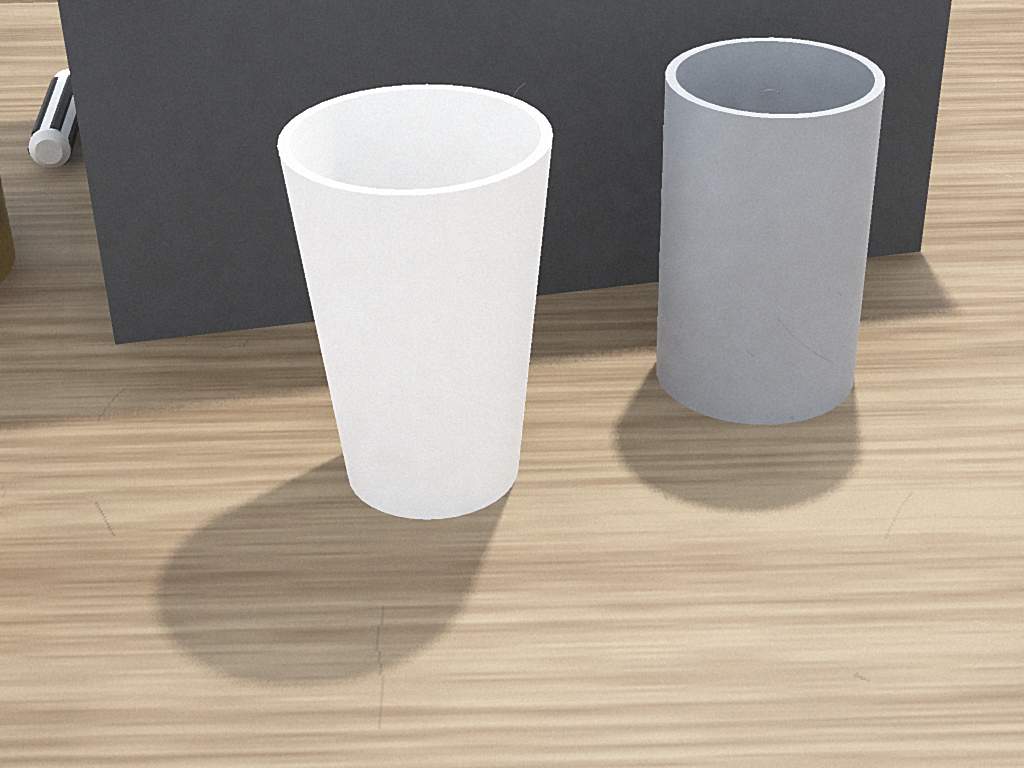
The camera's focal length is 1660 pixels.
Which of the cup @ (422, 283) and the screwdriver @ (55, 124) is the camera farther from?
the screwdriver
Range to the spot at (634, 621)? Answer in meters.
roughly 0.449 metres
From this vantage point, how far off is the spot at (304, 309)? Answer in meters.
roughly 0.589 metres
What's nearer the camera in this picture, the spot at (1018, 294) or the spot at (689, 601)?
the spot at (689, 601)
Estimate the camera's range to the mug @ (765, 226). Answer in meters.
roughly 0.494 metres
I want to know how far the spot at (853, 174) is from the camera. Answer in meters.
roughly 0.493 metres
Of the spot at (941, 123) and the spot at (432, 435), which one is farther from the camera?
the spot at (941, 123)
